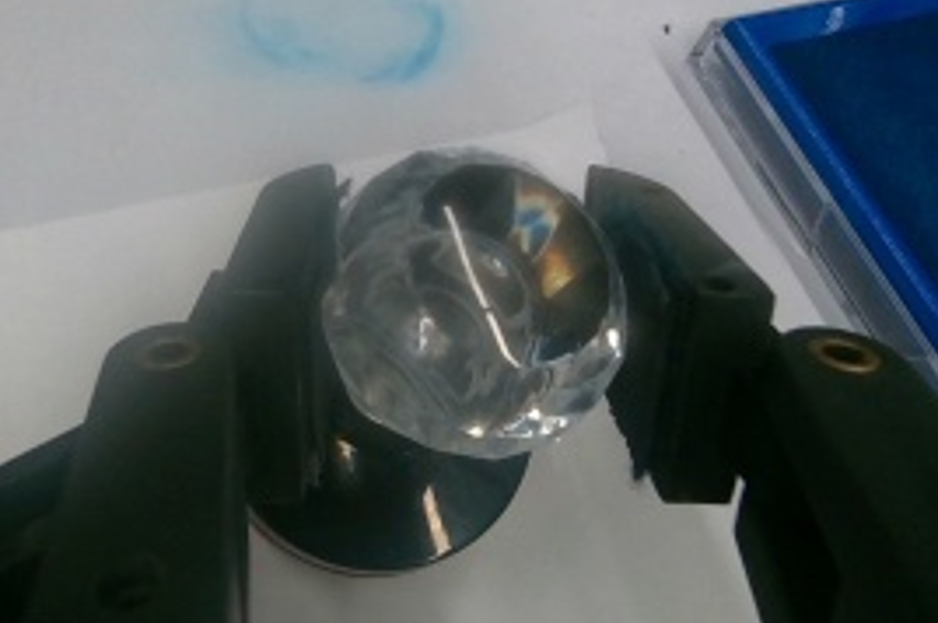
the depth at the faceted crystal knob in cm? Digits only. 8.7
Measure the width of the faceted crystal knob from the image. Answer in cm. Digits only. 3.3
